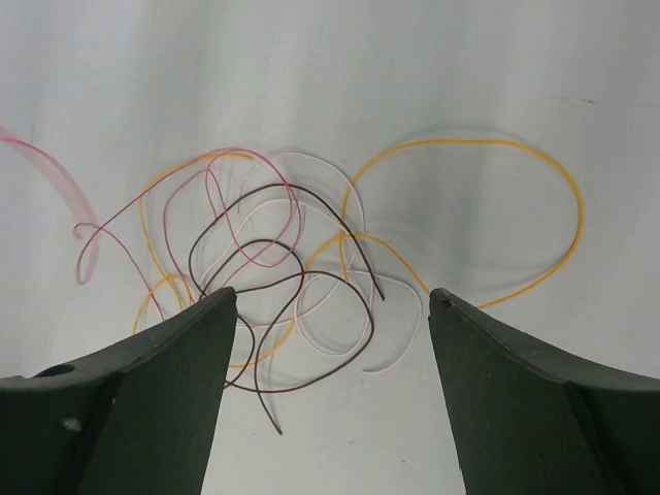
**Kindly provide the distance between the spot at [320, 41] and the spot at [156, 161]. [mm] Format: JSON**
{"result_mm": 172}

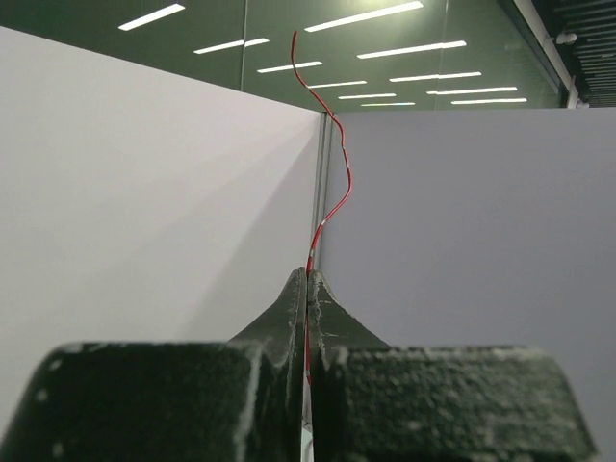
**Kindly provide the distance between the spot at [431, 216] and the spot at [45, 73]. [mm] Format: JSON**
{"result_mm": 822}

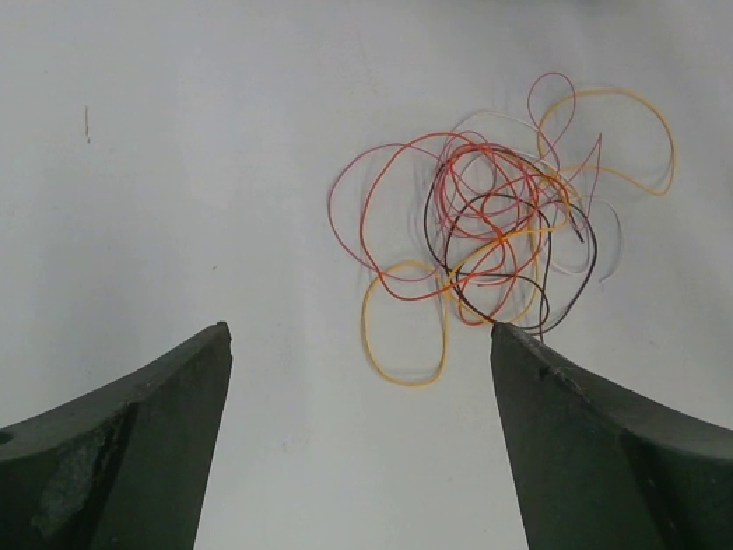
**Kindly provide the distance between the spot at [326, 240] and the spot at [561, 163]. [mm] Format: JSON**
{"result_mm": 219}

